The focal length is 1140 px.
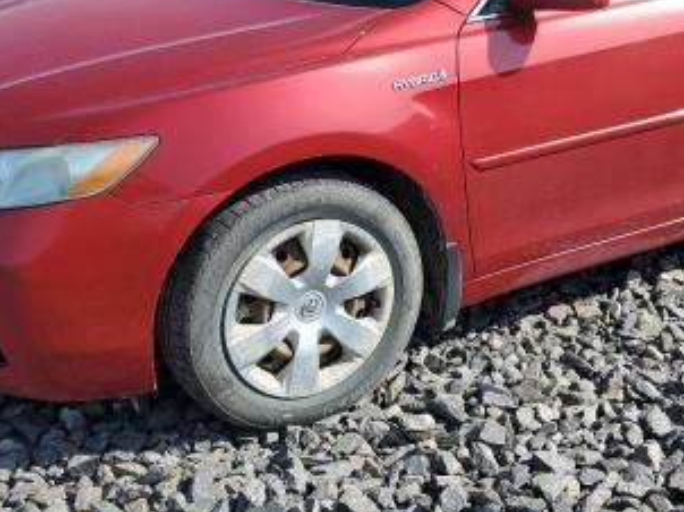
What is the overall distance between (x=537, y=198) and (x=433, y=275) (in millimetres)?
389

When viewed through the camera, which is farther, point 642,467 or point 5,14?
point 5,14

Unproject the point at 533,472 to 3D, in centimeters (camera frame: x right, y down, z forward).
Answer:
(50, 56, 302)

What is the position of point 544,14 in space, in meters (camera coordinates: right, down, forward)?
(0.59, -0.70, 3.26)

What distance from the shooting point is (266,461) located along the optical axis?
10.3 feet

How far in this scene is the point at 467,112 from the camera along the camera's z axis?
3175 mm

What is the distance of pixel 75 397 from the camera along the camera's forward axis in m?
3.07

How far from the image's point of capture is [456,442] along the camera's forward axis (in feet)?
10.4

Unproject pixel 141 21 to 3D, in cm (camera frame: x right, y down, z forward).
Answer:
(-59, -69, 339)

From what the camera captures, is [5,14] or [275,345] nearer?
[275,345]

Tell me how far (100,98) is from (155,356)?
0.70 meters

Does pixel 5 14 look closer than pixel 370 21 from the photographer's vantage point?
No

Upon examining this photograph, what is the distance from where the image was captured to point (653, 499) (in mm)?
2893

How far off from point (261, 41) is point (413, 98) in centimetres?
44

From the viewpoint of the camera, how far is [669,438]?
124 inches

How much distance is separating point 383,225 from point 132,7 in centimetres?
109

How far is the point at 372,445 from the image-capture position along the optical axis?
10.5 ft

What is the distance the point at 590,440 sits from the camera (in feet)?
10.3

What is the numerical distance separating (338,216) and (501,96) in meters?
0.59

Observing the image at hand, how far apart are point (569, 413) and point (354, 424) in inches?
24.1

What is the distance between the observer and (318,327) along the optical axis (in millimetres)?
3170
